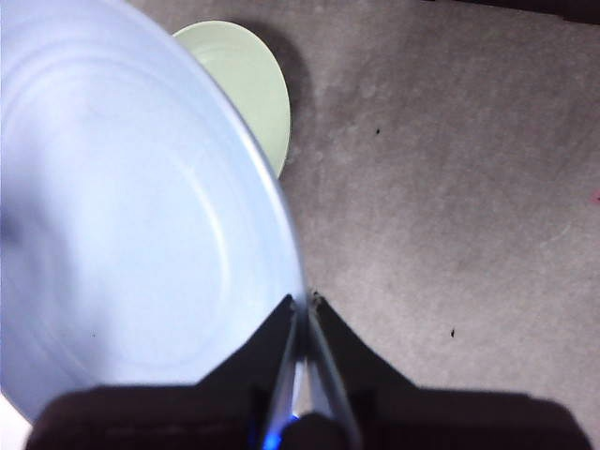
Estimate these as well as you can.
The spot at (222, 292) is at a depth of 16.3 centimetres.
The distance between the camera and the spot at (505, 152) comes out to 30.2 centimetres.
Between the spot at (243, 83) and the spot at (440, 347), the nearer to the camera turns out to be the spot at (440, 347).
The distance between the camera and the spot at (168, 364) comes out to 18.1 centimetres.
Relative to the camera, the spot at (495, 184) sits at a depth of 30.6 centimetres.
The spot at (418, 271) lies at roughly 33.1 centimetres from the camera.
The real-world distance between the spot at (418, 271) and the spot at (505, 152) is approximately 10.8 centimetres.
